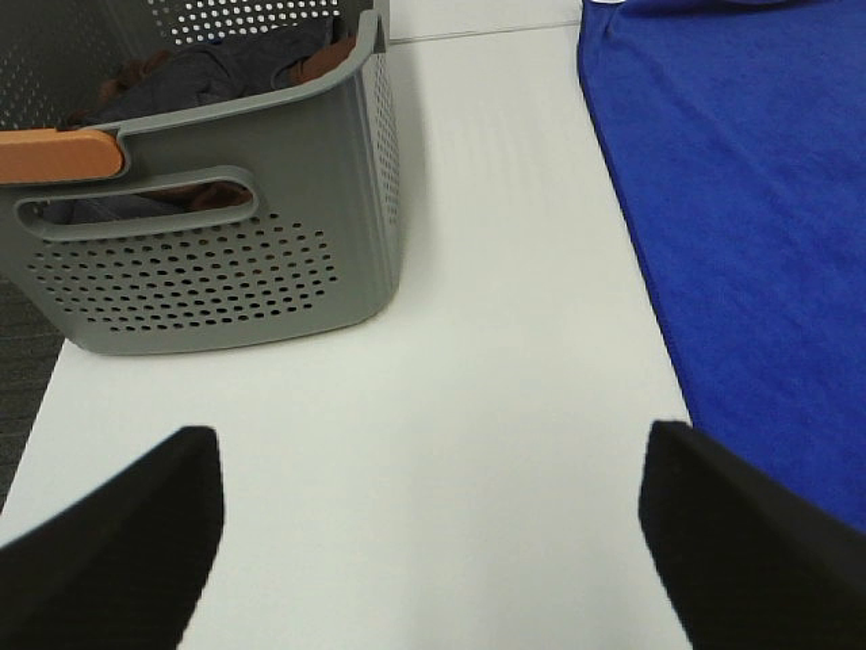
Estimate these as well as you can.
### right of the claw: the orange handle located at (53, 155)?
No

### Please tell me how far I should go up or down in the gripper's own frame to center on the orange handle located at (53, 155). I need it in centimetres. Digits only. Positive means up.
2.4

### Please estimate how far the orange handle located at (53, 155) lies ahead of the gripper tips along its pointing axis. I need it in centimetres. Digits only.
20.7

